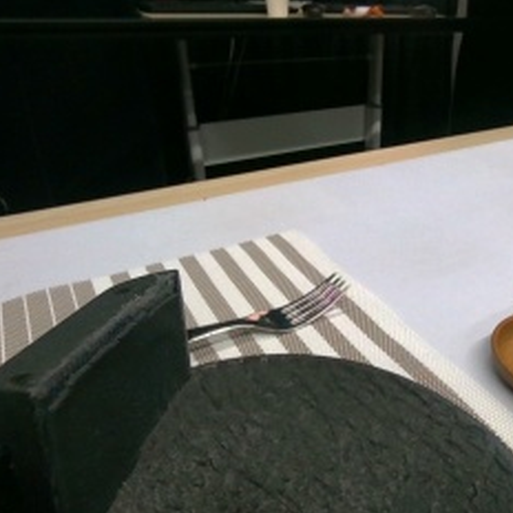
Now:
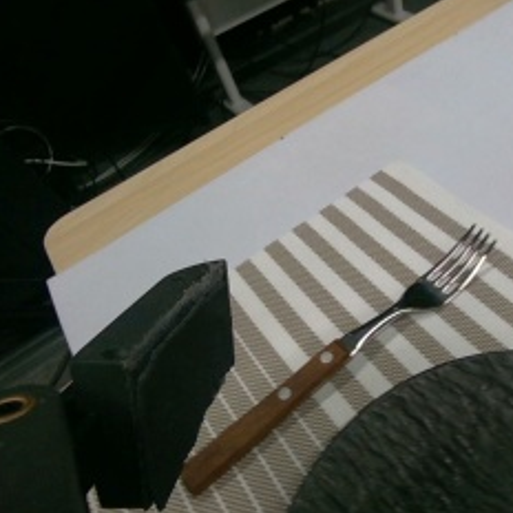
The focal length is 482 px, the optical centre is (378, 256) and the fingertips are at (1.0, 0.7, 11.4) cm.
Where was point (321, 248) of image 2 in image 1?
[196, 274]
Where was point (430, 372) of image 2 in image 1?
[236, 359]
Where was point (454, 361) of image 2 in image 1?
[262, 355]
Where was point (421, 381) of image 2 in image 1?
[225, 363]
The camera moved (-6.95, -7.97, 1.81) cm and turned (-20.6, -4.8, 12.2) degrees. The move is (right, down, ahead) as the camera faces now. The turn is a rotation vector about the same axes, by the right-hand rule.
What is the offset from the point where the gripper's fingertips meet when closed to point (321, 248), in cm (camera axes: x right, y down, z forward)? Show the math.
Match in image 1: (196, 274)
Lens distortion: small
Corrected for the turn = (196, 274) rotated by (20.6, 4.8, -12.2) degrees = (224, 134)
Parallax in y = 134 - 248 = -114 px
Pixels from centre = 134 - 256 = -122 px
Depth = (focal length × move down - pixels from centre × move ahead) / parallax = (482 × (-7.97) - (-122) × 1.81) / (-114) = (-3841.54 - (-220.82)) / (-114) = -3620.72 / (-114) = 31.8 cm
Right of the camera = (x - centre x) × depth / focal length = (321 - 378) × 31.8 / 482 = -3.8 cm
Down from the camera = (y - centre y) × depth / focal length = (248 - 256) × 31.8 / 482 = -0.5 cm
From the fingertips = (right, down, depth) - fingertips = (-3.8, -0.5, 31.8) - (1.0, 0.7, 11.4) = (-4.8, -1.2, 20.4) cm
Between the fingers? no
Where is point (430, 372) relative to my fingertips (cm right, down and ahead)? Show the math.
Match in image 1: (236, 359)
Lens distortion: small
Corrected for the turn = (236, 359) rotated by (20.6, 4.8, -12.2) degrees = (287, 207)
Parallax in y = 207 - 372 = -165 px
Pixels from centre = 207 - 256 = -49 px
Depth = (focal length × move down - pixels from centre × move ahead) / parallax = (482 × (-7.97) - (-49) × 1.81) / (-165) = (-3841.54 - (-88.69)) / (-165) = -3752.85 / (-165) = 22.7 cm
Right of the camera = (x - centre x) × depth / focal length = (430 - 378) × 22.7 / 482 = 2.4 cm
Down from the camera = (y - centre y) × depth / focal length = (372 - 256) × 22.7 / 482 = 5.5 cm
From the fingertips = (right, down, depth) - fingertips = (2.4, 5.5, 22.7) - (1.0, 0.7, 11.4) = (1.4, 4.8, 11.3) cm
Between the fingers? no
